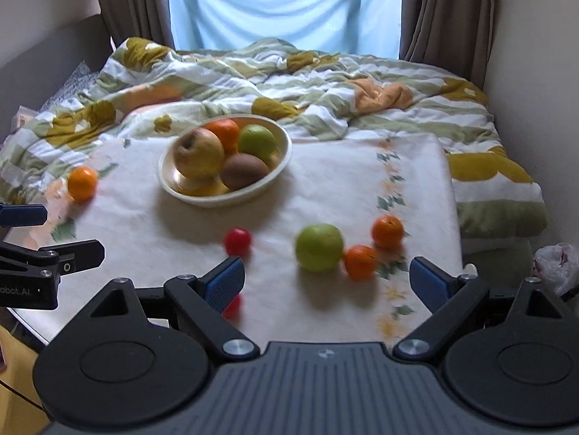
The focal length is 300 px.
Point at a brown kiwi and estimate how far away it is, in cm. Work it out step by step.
Pixel: (244, 170)
Opposite edges: (226, 185), (257, 158)
Span in pixels = sqrt((257 - 226)^2 + (185 - 158)^2) = 41 px
True span ≈ 5.2 cm
Distance from the camera = focal length * true span / span in pixels = 300 * 5.2 / 41 = 38.0 cm
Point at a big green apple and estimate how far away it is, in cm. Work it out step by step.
Pixel: (319, 246)
Opposite edges: (294, 248), (343, 248)
Span in pixels = 343 - 294 = 49 px
True span ≈ 4.7 cm
Distance from the camera = focal length * true span / span in pixels = 300 * 4.7 / 49 = 28.8 cm
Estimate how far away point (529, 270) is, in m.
0.559
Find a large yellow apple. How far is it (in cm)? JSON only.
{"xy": [198, 153], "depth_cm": 35.0}
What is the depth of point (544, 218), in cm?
47.5
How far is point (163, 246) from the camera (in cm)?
31.5
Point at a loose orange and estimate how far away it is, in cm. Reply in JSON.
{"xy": [81, 182], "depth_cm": 34.5}
